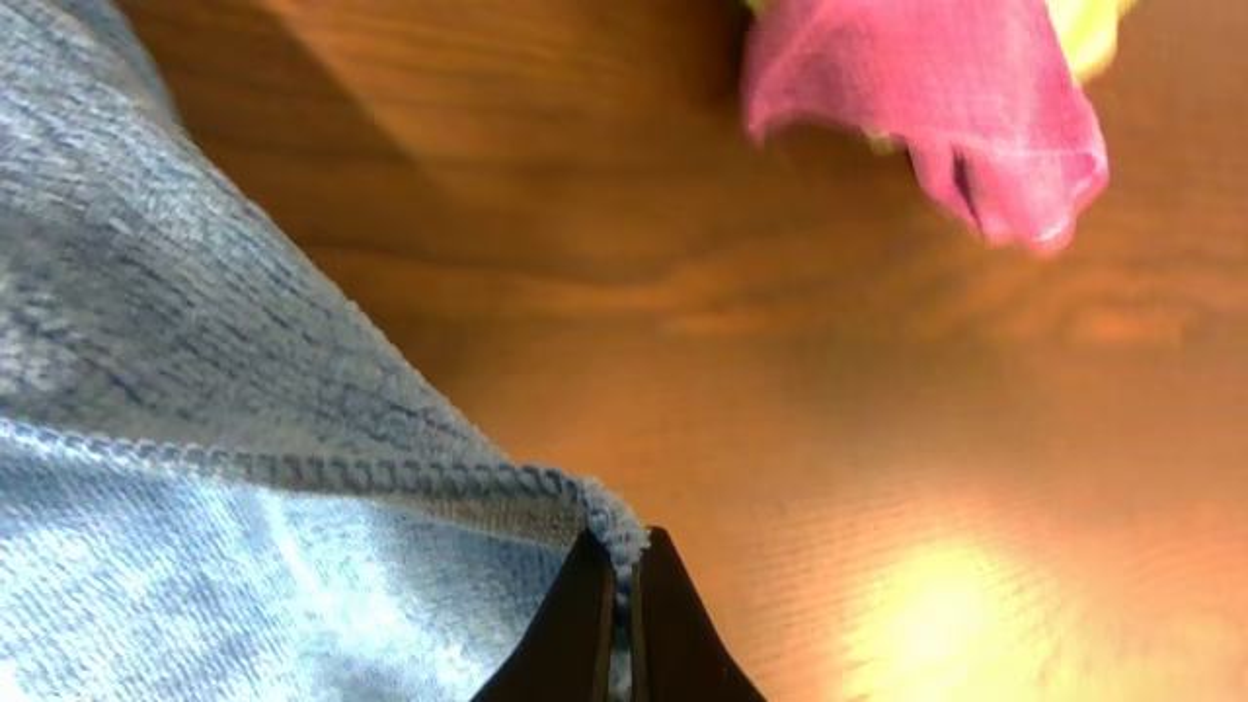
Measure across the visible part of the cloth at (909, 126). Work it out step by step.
Actual size ≈ 12.5 cm
Edge pixels: (747, 126), (1096, 126)
Size in pixels = 1096 - 747 = 349 px
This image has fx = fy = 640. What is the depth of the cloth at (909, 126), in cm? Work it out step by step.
Distance from the camera = focal length * actual size / size in pixels = 640 * 12.5 / 349 = 22.9 cm
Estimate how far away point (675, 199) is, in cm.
22.2
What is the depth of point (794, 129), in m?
0.239
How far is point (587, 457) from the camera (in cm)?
21.6
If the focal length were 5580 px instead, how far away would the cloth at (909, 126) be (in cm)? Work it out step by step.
Distance from the camera = focal length * actual size / size in pixels = 5580 * 12.5 / 349 = 199.9 cm
